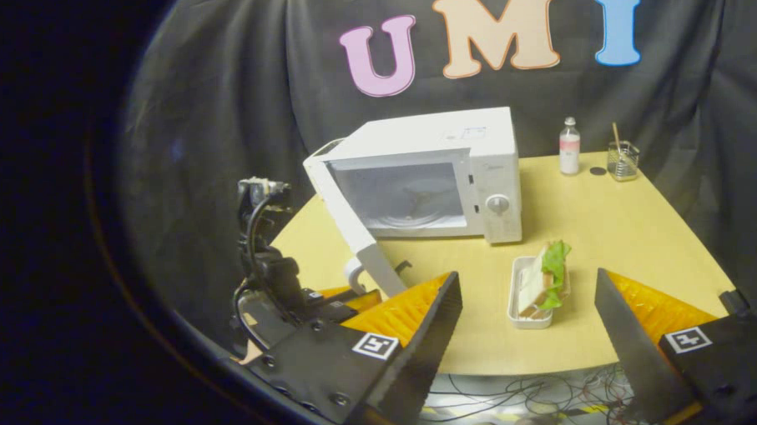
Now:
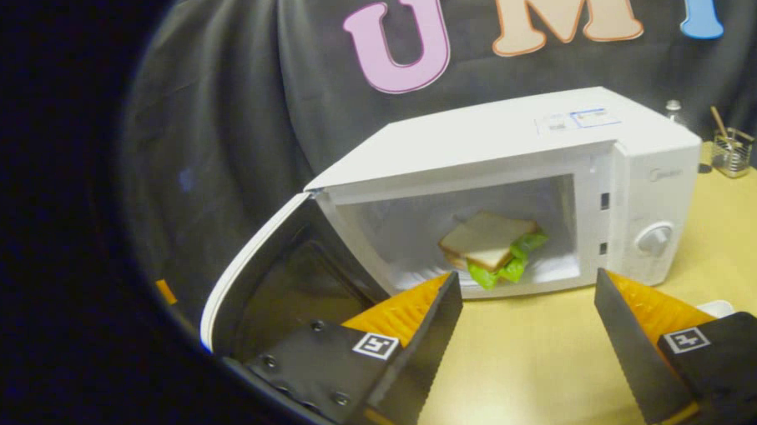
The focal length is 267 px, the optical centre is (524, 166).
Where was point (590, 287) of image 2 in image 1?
[478, 237]
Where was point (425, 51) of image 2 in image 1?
[397, 68]
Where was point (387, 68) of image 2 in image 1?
[370, 77]
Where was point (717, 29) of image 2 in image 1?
[633, 57]
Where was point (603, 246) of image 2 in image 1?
[476, 207]
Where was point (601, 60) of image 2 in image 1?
[523, 83]
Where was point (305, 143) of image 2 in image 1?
[303, 130]
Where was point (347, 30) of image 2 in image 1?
[342, 44]
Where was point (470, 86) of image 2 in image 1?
[429, 96]
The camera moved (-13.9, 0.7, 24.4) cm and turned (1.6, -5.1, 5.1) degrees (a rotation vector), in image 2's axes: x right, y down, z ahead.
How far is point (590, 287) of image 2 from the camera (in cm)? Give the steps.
Match in image 1: (478, 237)
Lens distortion: too large to triangulate
Estimated depth ≈ 34.6 cm
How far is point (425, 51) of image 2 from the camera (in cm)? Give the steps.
Match in image 1: (397, 68)
Lens distortion: too large to triangulate
Estimated depth ≈ 54.4 cm
